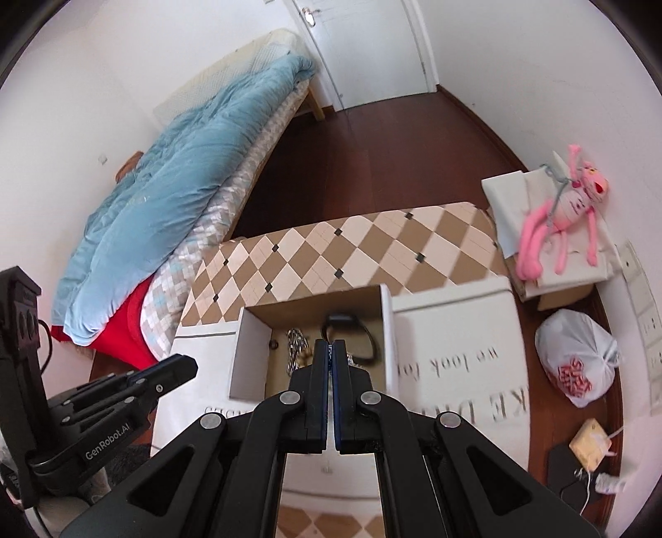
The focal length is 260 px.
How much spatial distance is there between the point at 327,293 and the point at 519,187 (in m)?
0.746

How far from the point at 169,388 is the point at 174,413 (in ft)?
0.993

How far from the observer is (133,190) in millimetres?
832

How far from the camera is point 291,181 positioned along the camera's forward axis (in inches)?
57.07

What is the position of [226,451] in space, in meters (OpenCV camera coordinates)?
(-0.031, 0.052, 0.061)

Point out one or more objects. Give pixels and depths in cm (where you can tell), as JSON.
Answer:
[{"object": "white plastic bag", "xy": [579, 360]}, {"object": "silver chain", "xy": [296, 348]}, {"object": "black band", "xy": [352, 331]}, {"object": "open cardboard box", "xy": [253, 364], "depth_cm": 30.3}, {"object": "pink plush toy", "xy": [567, 207]}]

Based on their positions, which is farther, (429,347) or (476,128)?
(476,128)

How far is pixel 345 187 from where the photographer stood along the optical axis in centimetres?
123.6

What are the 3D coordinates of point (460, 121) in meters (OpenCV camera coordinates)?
(0.858, -1.043, 1.264)

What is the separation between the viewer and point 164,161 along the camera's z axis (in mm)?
1014

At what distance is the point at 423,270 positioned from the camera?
32.9 cm

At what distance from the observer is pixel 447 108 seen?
1.408 metres

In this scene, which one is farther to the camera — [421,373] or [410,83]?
[410,83]

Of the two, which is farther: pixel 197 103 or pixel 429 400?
pixel 197 103

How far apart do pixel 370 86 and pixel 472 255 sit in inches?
84.05

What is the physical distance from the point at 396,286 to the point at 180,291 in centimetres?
46.8

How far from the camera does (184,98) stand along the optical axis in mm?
1588

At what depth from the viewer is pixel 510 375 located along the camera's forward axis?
0.217 metres
